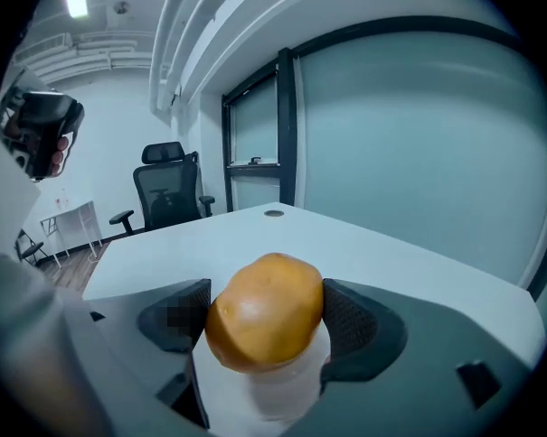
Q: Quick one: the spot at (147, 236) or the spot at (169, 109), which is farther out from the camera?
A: Checking the spot at (169, 109) against the spot at (147, 236), the farther from the camera turns out to be the spot at (169, 109).
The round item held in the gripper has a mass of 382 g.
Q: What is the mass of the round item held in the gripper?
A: 382 g
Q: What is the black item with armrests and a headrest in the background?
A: It is an office chair.
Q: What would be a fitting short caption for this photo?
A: Gripper holding a round orange fruit
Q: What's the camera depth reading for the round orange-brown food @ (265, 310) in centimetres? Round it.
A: Seen from the camera, the round orange-brown food @ (265, 310) lies at a depth of 6 centimetres.
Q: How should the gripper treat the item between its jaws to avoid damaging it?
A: Hold it with gentle, even pressure so it doesn't get bruised or squashed.
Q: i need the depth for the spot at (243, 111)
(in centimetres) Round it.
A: The photo places the spot at (243, 111) at a depth of 116 centimetres.
